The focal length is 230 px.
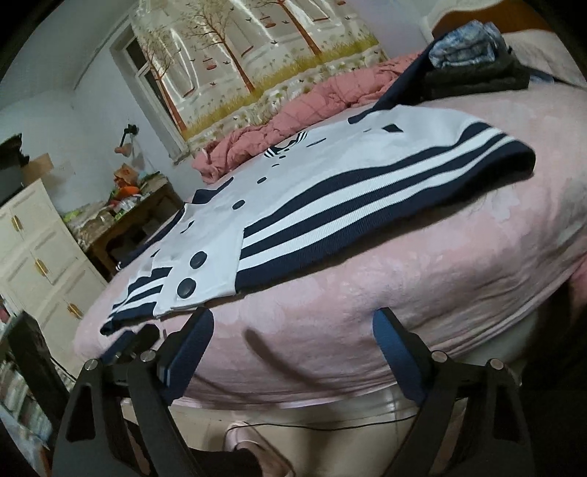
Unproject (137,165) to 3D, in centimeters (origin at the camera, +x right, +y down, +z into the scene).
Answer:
(-142.4, -75.6, 161.6)

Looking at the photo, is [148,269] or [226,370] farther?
[148,269]

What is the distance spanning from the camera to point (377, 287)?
0.106 meters

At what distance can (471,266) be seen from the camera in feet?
0.278

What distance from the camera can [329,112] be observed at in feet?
3.378

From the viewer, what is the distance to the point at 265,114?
1309mm

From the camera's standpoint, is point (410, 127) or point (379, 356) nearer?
point (379, 356)

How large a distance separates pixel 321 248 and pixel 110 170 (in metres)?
2.443

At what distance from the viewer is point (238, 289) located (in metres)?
0.138

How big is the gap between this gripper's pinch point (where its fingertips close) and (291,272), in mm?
22

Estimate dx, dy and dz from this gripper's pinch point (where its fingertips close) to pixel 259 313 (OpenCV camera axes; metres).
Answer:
(-0.021, 0.004, 0.004)

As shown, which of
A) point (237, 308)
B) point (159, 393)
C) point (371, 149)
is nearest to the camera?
point (159, 393)

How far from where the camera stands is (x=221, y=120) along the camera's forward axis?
131.8 cm

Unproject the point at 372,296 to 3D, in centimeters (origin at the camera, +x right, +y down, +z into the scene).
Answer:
(4.0, 2.5, 10.7)

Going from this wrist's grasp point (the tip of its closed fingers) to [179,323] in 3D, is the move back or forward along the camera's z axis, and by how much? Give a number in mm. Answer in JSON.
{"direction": "forward", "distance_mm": 35}

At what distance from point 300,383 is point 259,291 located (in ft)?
0.255

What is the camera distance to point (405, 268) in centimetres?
10.2

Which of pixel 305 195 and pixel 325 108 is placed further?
pixel 325 108

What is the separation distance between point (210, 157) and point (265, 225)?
3.940 ft

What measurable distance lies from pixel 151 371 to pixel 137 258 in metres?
0.724

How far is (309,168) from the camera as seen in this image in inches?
9.45

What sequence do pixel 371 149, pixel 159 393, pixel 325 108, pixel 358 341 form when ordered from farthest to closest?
pixel 325 108 > pixel 371 149 > pixel 358 341 > pixel 159 393

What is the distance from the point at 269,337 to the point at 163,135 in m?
2.046

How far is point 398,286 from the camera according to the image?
10.2 cm

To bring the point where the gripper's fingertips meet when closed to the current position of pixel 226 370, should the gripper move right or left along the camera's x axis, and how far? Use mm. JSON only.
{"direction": "left", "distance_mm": 51}

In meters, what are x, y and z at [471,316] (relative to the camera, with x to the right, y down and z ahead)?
(0.102, 0.039, 0.094)

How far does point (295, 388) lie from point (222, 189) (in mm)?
625
